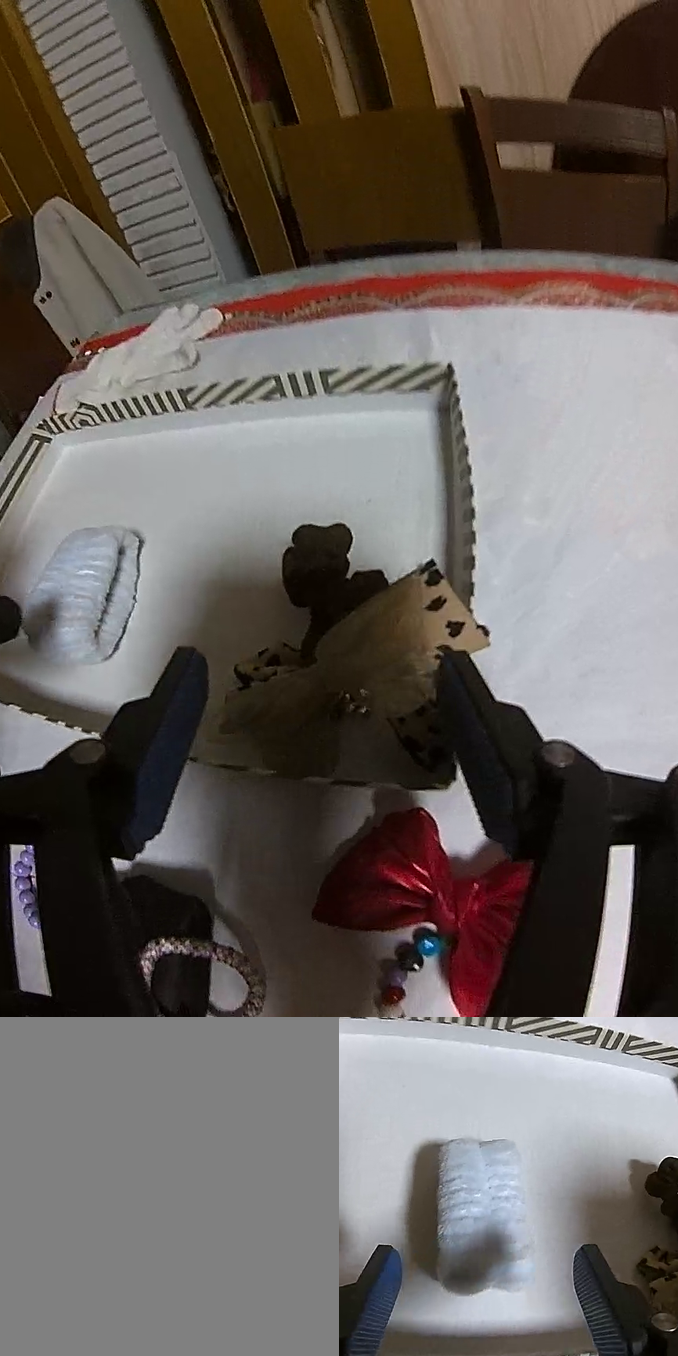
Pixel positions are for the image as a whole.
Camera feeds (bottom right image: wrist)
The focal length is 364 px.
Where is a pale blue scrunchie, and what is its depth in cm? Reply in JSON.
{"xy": [483, 1214], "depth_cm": 16.6}
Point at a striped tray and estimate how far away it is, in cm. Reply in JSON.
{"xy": [507, 1022], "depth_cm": 25.9}
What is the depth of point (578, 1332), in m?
0.18
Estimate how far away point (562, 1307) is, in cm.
18.9
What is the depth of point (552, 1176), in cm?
23.2
